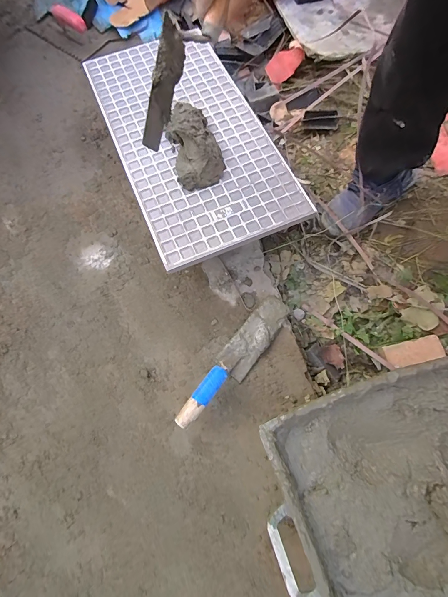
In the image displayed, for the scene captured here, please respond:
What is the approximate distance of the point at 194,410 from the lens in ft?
1.719

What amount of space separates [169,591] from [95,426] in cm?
29.0

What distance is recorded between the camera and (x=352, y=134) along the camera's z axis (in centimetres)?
82.4

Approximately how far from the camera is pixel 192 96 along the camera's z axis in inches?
27.23

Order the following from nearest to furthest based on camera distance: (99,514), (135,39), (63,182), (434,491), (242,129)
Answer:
1. (434,491)
2. (99,514)
3. (242,129)
4. (63,182)
5. (135,39)

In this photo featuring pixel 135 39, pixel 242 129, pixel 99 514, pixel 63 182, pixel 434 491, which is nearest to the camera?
pixel 434 491

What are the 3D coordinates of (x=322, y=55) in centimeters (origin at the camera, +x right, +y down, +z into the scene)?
(25.9, -64.1, 82.3)

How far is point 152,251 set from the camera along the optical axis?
0.705 metres

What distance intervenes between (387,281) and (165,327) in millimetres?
498

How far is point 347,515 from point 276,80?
1.054m

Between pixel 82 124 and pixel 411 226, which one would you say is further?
pixel 82 124

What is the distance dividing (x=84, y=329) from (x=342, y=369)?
54.0cm

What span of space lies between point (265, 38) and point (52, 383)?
1091 millimetres

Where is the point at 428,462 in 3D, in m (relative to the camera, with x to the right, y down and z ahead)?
(0.315, 0.254, 0.482)

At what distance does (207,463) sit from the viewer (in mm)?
558

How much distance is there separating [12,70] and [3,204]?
1.518 feet

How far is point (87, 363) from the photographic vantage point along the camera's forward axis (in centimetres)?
62.7

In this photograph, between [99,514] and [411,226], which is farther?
[411,226]

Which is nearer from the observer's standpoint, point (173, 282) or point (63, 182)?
point (173, 282)

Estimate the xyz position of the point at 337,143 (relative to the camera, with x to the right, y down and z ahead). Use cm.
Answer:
(30.3, -41.2, 82.9)

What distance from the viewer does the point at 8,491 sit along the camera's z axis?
1.847 feet

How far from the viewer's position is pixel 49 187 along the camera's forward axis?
77.9cm

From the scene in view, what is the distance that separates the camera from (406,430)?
0.508 metres
